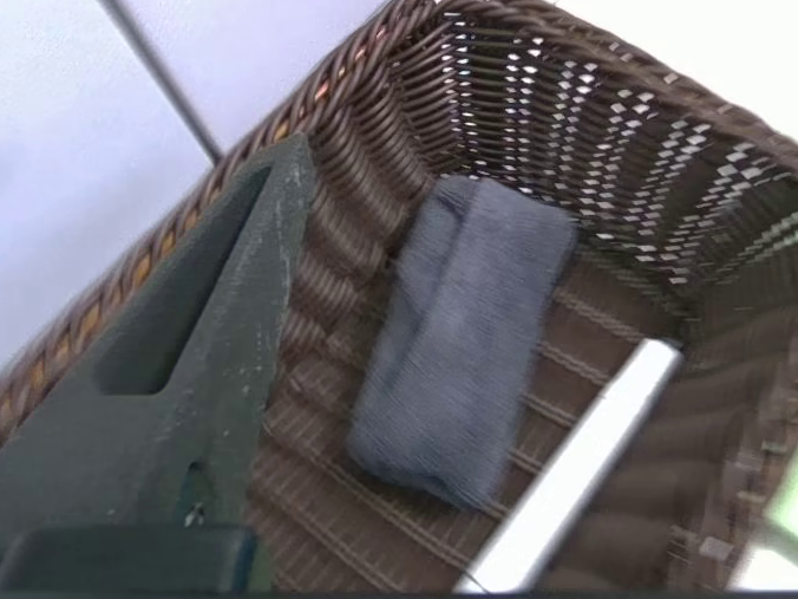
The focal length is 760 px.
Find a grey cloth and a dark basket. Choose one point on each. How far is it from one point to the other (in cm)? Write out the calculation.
Grey cloth: pixel (492, 239), depth: about 28.1 cm
Dark basket: pixel (476, 85), depth: about 31.5 cm
Difference in the image plane: about 6.1 cm
Depth difference = 31.5 - 28.1 = 3.4 cm
Total distance = sqrt(difference in the image plane^2 + depth difference^2) = sqrt(6.1^2 + 3.4^2) = 7.0 cm
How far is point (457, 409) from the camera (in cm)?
25.7
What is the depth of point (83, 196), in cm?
21.5
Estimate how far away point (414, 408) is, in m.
0.26
